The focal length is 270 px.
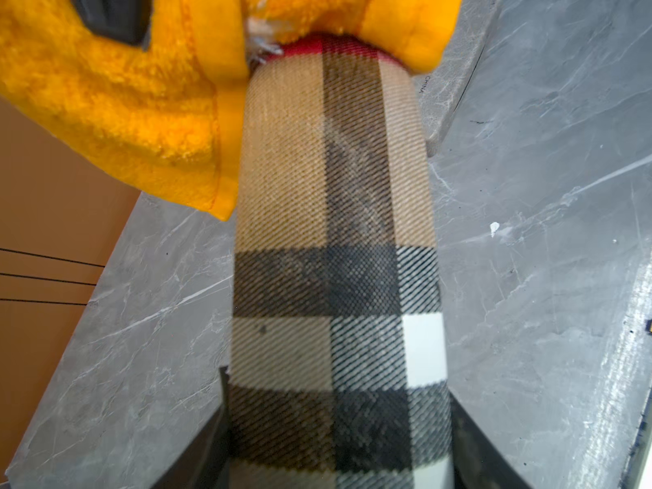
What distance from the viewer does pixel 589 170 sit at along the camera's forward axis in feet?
0.722

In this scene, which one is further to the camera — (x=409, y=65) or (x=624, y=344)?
(x=624, y=344)

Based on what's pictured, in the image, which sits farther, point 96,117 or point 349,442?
point 96,117

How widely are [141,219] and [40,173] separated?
0.452 ft

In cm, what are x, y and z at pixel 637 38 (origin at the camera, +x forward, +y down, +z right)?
(22.4, -17.2, 27.9)

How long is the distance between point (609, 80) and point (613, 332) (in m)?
0.206

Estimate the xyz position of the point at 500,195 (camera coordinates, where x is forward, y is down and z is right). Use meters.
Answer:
(0.248, -0.043, 0.166)

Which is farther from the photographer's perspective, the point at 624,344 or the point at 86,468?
the point at 86,468

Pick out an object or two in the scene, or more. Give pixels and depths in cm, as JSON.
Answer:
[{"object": "plaid case", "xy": [331, 212], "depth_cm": 6.9}]

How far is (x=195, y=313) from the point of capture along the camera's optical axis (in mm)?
397

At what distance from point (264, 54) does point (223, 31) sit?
0.43 inches

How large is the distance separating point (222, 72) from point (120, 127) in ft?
0.153

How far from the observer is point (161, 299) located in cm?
43.7

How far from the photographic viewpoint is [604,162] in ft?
0.710

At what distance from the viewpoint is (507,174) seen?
9.82 inches

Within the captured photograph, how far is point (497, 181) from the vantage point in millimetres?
253

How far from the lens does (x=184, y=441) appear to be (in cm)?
35.3

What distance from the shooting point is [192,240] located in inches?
17.23
